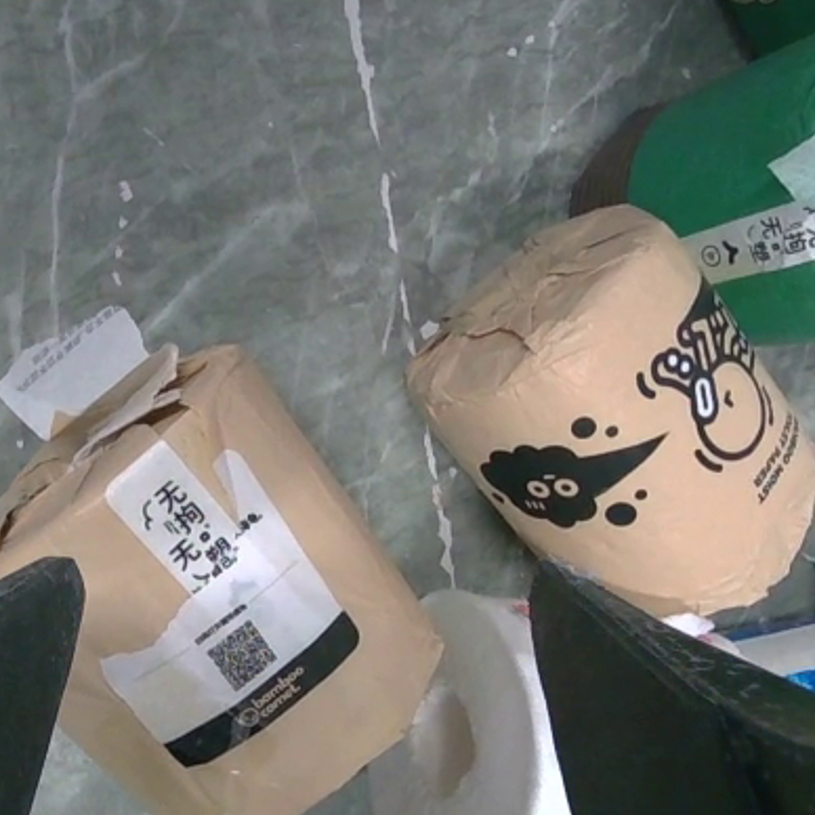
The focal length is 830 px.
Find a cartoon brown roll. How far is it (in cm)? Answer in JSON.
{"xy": [595, 387], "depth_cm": 25.4}
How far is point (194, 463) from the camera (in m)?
0.209
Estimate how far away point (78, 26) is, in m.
0.279
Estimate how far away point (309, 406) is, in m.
0.322
